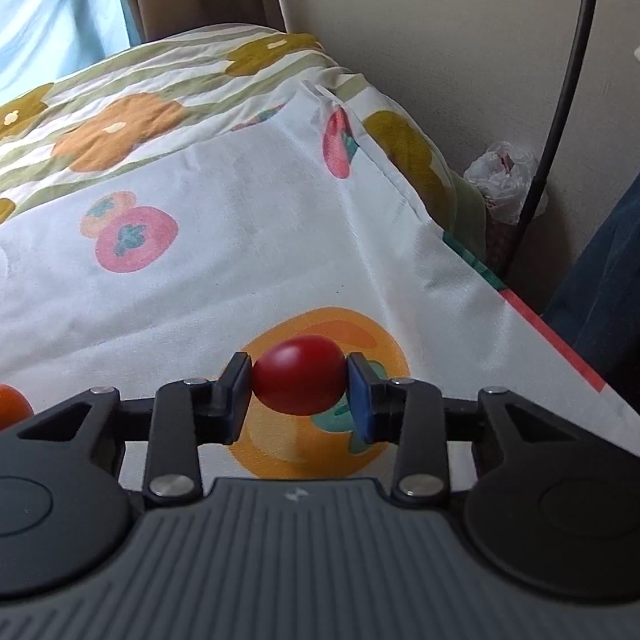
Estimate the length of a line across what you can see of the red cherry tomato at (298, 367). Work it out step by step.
Physical span ≈ 2.6 cm
Edge pixels: (298, 336), (298, 415)
Span in the image = 415 − 336 = 79 px
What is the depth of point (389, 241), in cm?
19.2
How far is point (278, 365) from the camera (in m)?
0.128
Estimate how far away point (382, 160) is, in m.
0.227
